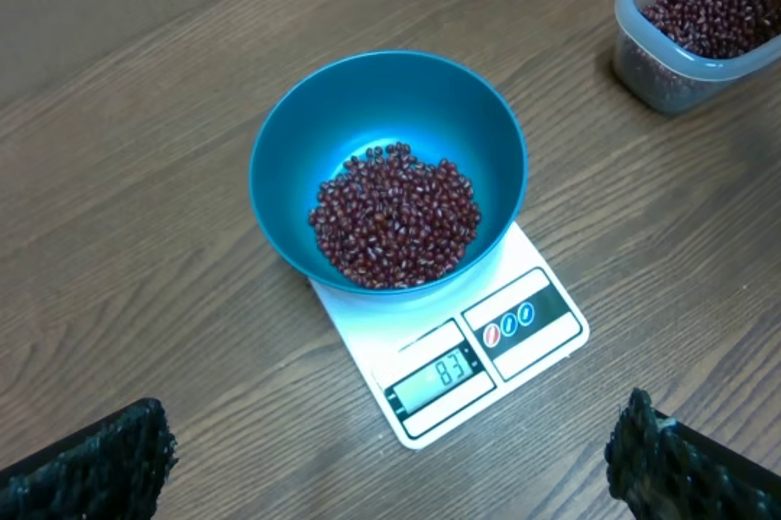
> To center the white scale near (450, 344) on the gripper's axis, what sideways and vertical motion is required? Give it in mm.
The gripper should go 35 mm to the right and 122 mm down.
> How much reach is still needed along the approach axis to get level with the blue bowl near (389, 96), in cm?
It's 27.7 cm.
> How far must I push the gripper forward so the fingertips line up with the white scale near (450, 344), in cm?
19.5 cm along the approach axis.
